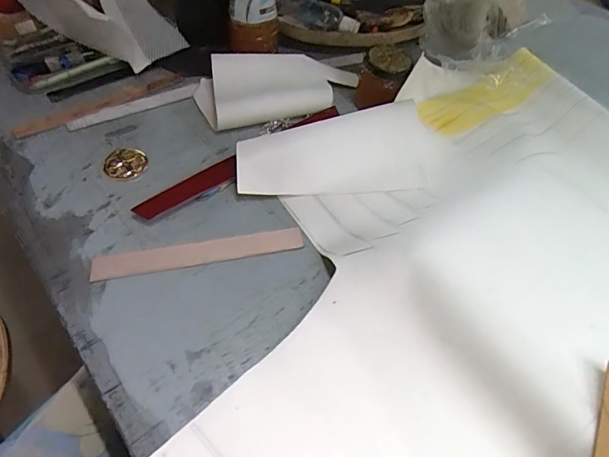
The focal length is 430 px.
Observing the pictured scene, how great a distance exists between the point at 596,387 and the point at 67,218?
47.0 cm

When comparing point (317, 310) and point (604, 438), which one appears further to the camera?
point (317, 310)

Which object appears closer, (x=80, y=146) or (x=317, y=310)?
(x=317, y=310)

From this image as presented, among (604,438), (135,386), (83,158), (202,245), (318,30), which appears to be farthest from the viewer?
(318,30)

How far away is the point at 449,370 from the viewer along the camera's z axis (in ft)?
1.075

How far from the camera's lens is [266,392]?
33.5cm

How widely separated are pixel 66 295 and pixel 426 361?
0.311m

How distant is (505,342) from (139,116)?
460mm

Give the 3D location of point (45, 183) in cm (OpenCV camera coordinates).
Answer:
(-27.1, -4.8, 44.8)

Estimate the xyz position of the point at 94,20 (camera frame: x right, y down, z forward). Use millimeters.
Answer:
(-254, -251, 517)

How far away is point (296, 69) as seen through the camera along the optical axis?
554 millimetres

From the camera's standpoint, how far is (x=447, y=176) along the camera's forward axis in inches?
17.85

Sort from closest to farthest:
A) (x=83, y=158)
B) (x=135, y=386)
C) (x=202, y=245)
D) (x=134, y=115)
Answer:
(x=135, y=386) < (x=202, y=245) < (x=83, y=158) < (x=134, y=115)

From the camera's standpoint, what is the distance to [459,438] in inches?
12.31

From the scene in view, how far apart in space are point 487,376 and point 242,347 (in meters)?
0.190

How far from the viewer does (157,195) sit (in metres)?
0.431

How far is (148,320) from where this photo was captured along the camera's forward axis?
364mm

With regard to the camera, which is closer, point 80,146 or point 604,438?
point 604,438

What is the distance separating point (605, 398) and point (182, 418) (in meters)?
0.295

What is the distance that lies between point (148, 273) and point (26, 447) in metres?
0.241

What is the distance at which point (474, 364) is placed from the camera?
1.059ft

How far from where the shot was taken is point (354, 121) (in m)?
0.477

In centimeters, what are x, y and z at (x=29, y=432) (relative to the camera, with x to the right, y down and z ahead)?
(-29.4, 21.9, 45.8)
